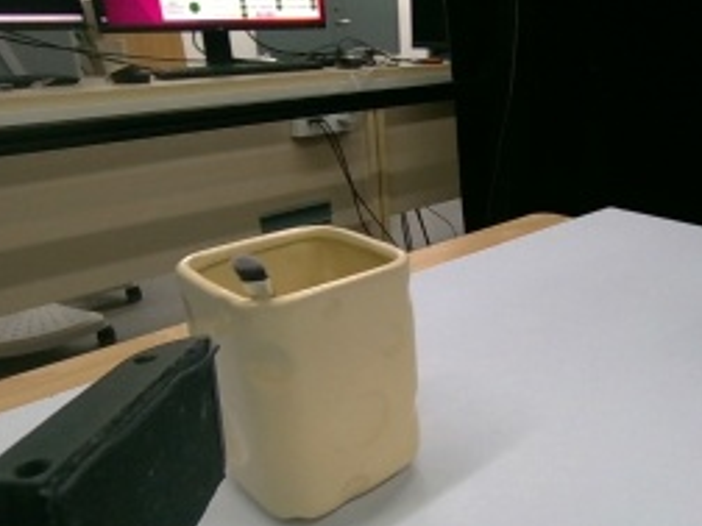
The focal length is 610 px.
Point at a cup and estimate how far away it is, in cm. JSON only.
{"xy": [310, 365], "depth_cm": 23.7}
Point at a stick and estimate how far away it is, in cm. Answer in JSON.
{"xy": [252, 274], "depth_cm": 20.6}
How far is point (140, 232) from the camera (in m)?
1.405
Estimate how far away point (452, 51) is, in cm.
148.2
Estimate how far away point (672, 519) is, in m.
0.264
